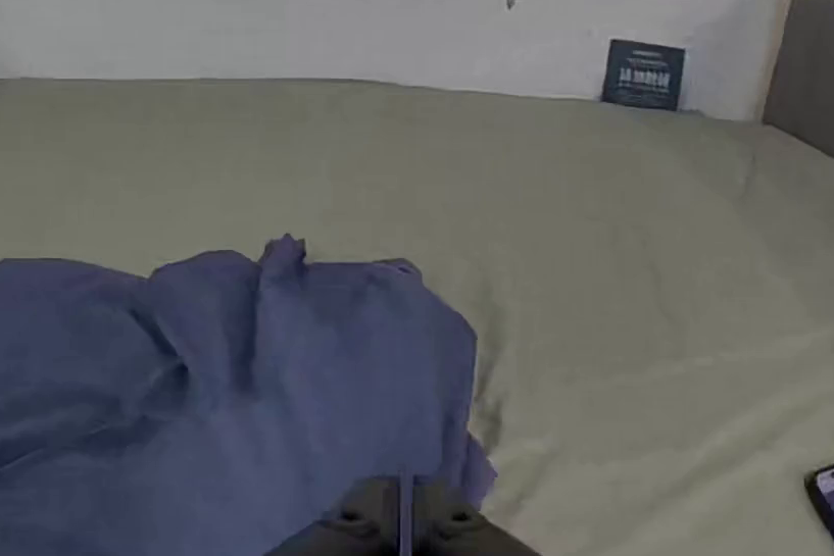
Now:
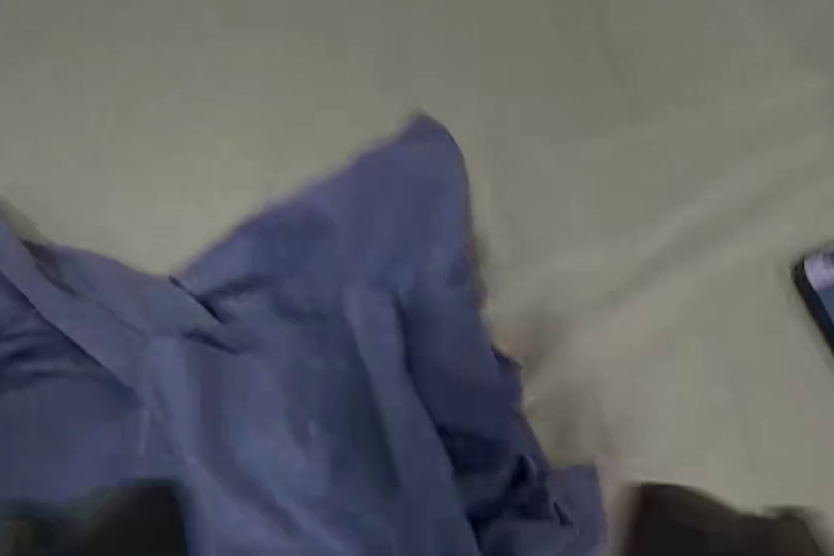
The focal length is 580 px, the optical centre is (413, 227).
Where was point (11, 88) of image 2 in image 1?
[81, 193]
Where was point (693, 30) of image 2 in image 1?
[722, 277]
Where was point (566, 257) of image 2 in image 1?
[626, 460]
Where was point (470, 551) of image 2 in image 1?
out of view
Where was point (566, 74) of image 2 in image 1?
[620, 305]
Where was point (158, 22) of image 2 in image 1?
[239, 176]
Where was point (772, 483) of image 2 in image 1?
out of view
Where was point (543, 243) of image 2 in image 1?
[607, 447]
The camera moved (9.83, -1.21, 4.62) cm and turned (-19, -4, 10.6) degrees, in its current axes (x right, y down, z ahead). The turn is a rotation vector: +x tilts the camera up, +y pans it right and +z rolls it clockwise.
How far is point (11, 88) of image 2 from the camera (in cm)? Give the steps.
In image 1: (81, 193)
Lens distortion: too large to triangulate
Depth ~ 56.3 cm
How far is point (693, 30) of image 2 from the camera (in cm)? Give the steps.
In image 1: (722, 277)
Lens distortion: too large to triangulate
Depth ~ 45.5 cm
